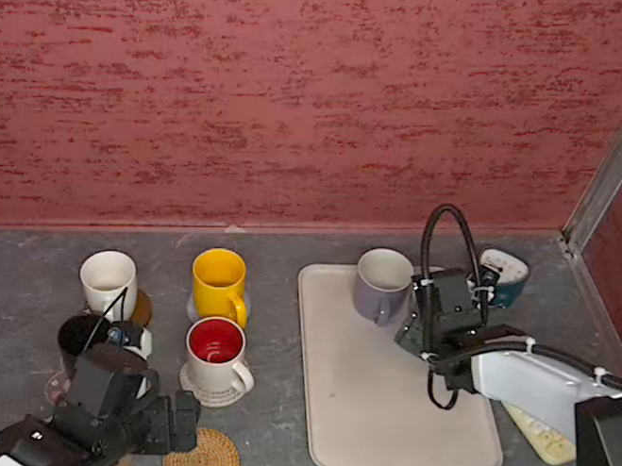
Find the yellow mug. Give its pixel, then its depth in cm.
(217, 274), 108.2 cm
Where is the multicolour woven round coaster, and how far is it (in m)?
(229, 397), 1.019 m
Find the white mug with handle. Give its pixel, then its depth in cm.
(109, 277), 107.0 cm
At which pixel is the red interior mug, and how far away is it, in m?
(215, 345), 1.037 m
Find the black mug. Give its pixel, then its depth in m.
(76, 333), 0.951 m
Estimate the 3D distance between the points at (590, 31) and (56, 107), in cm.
79.3
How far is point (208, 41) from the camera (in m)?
0.97
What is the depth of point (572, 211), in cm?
123.8
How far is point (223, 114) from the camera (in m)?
1.07
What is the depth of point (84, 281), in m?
1.03
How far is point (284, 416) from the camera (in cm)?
100.5
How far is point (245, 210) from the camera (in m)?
1.24
